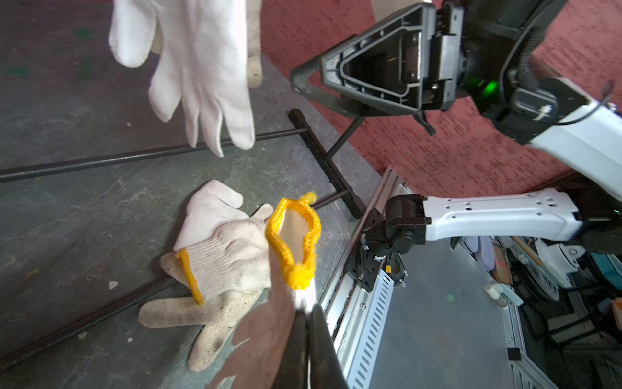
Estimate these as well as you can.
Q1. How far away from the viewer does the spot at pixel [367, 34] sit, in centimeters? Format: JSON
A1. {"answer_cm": 14.6}

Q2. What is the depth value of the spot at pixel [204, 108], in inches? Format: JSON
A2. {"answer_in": 7.1}

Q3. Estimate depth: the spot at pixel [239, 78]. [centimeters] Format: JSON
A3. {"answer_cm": 15.8}

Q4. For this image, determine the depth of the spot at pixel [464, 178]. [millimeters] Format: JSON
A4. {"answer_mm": 635}

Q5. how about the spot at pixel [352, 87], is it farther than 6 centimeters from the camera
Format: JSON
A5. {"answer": true}

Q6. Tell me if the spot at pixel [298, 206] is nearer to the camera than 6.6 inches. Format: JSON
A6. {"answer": true}

